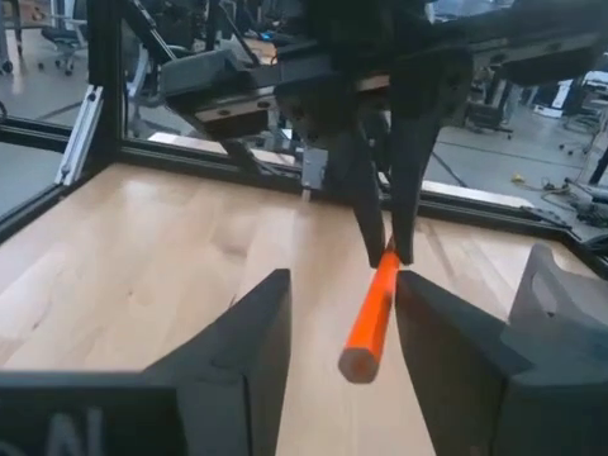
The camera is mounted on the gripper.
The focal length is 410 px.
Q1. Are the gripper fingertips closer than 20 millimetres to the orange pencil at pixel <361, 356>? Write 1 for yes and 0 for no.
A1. 0

